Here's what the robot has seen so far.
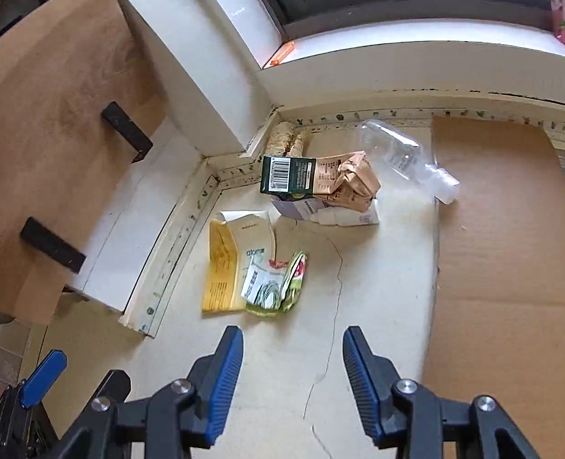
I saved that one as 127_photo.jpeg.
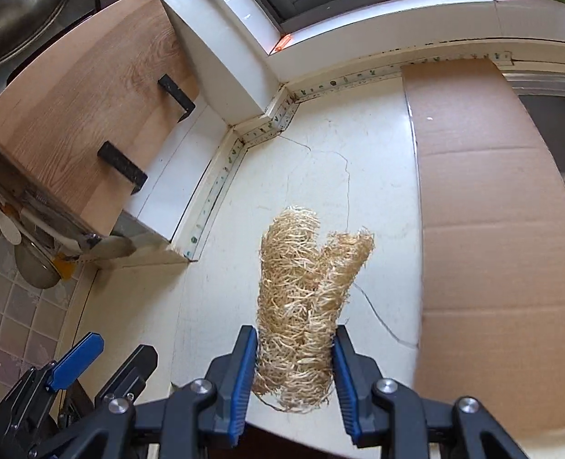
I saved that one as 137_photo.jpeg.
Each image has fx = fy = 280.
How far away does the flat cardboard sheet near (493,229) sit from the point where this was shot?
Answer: ~7.6 inches
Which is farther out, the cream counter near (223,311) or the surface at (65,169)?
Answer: The cream counter near (223,311)
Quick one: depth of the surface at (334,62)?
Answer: ~17.6 inches
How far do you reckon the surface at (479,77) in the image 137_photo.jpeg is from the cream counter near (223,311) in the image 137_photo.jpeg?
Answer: ~19.2 inches
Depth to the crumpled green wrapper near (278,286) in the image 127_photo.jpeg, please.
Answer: ~10.9 inches
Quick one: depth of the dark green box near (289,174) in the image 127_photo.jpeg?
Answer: ~10.4 inches
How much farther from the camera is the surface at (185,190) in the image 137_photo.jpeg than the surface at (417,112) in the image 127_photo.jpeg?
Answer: 4.7 inches
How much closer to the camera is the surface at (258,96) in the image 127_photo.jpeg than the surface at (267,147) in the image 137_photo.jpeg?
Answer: 3.8 inches
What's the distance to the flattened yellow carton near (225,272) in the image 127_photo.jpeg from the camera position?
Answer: ~12.5 inches
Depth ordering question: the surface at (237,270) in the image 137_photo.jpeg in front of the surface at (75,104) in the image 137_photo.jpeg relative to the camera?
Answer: Nope
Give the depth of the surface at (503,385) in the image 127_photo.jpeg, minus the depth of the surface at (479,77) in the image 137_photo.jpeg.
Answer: -6.3 inches
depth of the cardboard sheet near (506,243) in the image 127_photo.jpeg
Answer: ~7.5 inches
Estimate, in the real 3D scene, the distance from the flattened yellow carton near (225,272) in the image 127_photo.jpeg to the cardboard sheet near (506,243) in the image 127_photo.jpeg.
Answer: ~11.6 inches
